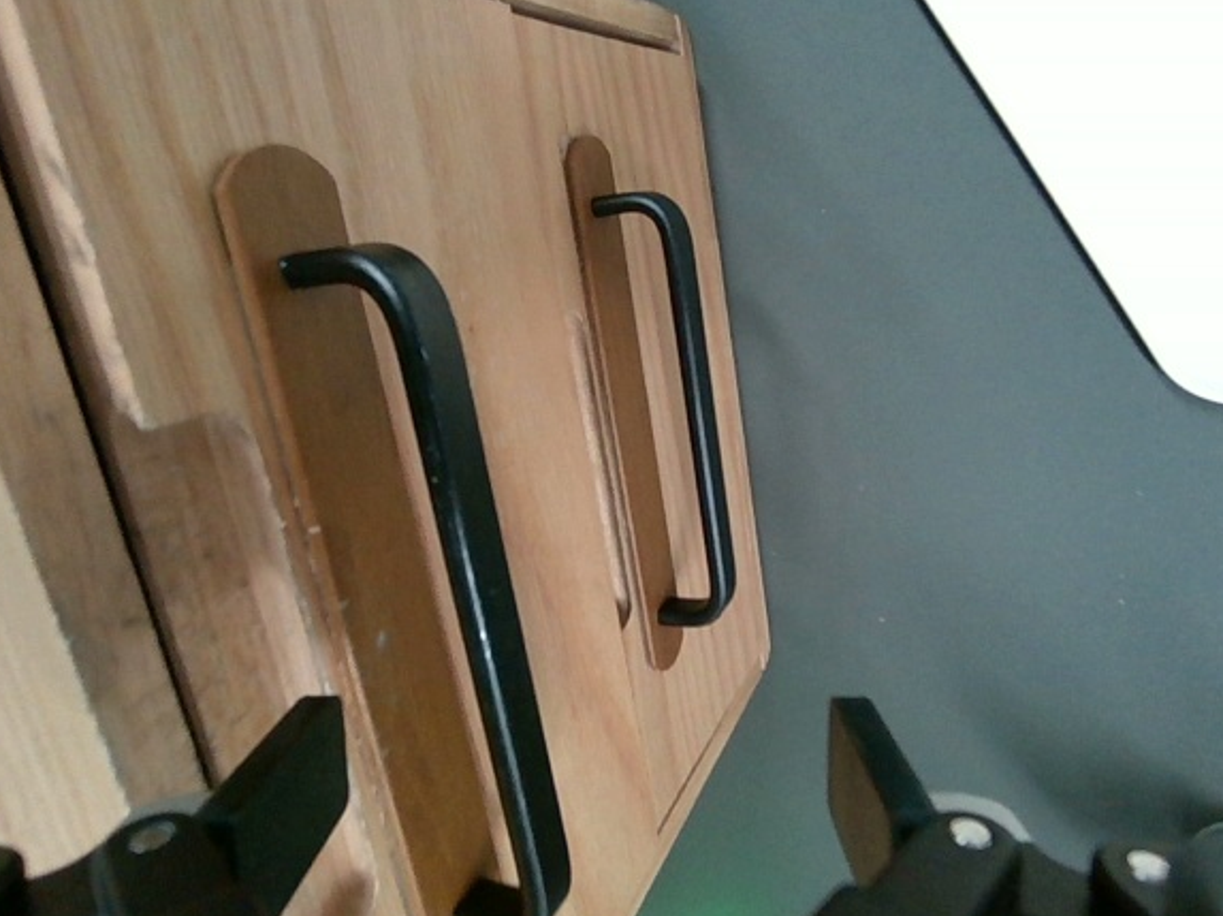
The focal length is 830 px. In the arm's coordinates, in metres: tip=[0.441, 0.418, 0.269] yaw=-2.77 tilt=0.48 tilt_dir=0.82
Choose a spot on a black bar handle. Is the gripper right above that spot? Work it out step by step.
Black bar handle: pixel (393, 276)
Spot straight below the gripper: (865, 361)
Gap right in the picture ≈ -0.043 m
Gap up in the picture ≈ 0.079 m
Picture right, in the arm's axes = (cos(yaw), sin(yaw)) = (cos(-2.77), sin(-2.77)) = (-0.932, -0.363)
Picture up, in the arm's axes = (-sin(yaw), cos(yaw)) = (0.363, -0.932)
Move = gap right × picture right + gap up × picture up = -0.043 × (-0.932, -0.363) + 0.079 × (0.363, -0.932) = (0.069, -0.058) m
Target = tip + move = (0.441, 0.418) + (0.069, -0.058) = (0.510, 0.360) m
Distance to move = √(0.069² + (-0.058)²) = 0.090 m
Lined up (within 0.02 m)? 0.090 ≥ 0.02, so no
